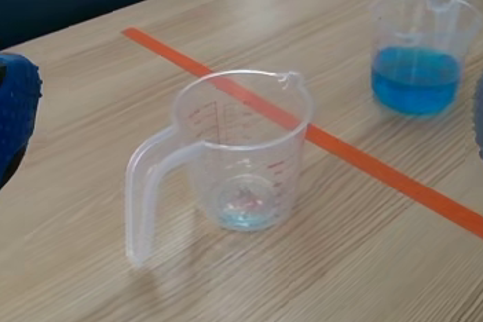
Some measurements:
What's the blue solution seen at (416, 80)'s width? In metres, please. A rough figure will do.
0.07 metres
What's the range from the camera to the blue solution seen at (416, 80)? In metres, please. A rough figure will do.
0.47 metres
